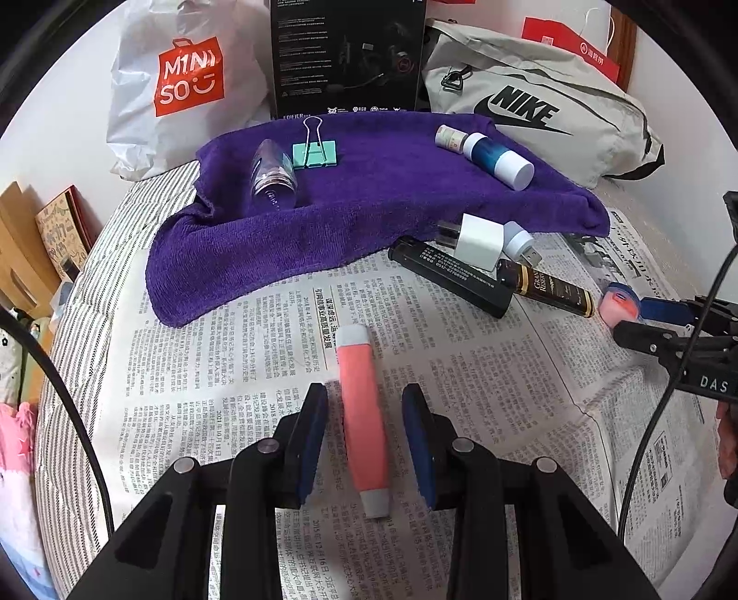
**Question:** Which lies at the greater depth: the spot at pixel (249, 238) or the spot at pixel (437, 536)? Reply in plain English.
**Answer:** The spot at pixel (249, 238) lies farther out.

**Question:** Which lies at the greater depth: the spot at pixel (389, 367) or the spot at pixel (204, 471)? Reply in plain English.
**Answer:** The spot at pixel (389, 367) lies farther out.

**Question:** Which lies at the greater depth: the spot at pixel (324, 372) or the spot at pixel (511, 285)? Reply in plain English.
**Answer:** The spot at pixel (511, 285) lies farther out.

